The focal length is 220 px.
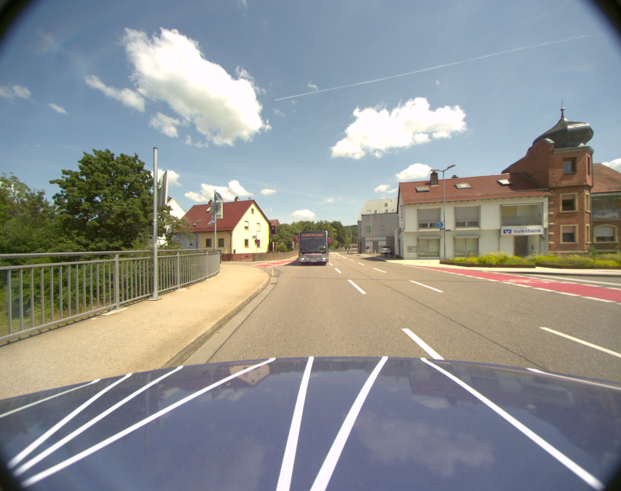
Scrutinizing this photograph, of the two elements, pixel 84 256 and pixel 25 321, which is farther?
pixel 84 256

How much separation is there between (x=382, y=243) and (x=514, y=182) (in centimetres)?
2465

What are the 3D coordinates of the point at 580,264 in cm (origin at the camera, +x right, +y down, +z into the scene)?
(1566, 95, 1268)

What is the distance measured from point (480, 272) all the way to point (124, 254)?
27669 mm

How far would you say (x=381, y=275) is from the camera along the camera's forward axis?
1252 centimetres

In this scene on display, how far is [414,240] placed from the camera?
2349cm

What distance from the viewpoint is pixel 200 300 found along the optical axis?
6.40m

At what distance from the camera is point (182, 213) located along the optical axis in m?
39.8

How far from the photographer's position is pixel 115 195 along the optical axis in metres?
19.3

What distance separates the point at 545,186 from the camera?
20118mm

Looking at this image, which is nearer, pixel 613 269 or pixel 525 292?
pixel 525 292

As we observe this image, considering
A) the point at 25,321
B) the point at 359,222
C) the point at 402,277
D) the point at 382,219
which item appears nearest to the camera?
the point at 25,321

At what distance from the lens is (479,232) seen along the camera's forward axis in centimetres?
2179

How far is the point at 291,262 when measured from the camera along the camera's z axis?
83.0 ft

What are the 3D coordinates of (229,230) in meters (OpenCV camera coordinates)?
(-11.21, -2.38, 29.57)

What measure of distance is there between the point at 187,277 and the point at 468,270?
1566 centimetres

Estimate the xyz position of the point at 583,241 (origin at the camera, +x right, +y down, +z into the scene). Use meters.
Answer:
(23.99, -0.60, 19.29)

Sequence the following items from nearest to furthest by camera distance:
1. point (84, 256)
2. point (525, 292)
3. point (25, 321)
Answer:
point (25, 321), point (525, 292), point (84, 256)

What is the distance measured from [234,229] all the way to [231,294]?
2462 cm

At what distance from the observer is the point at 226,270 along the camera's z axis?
47.9 ft

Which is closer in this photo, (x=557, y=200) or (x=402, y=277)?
(x=402, y=277)

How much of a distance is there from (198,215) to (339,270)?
29.0 metres

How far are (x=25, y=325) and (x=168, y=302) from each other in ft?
9.28
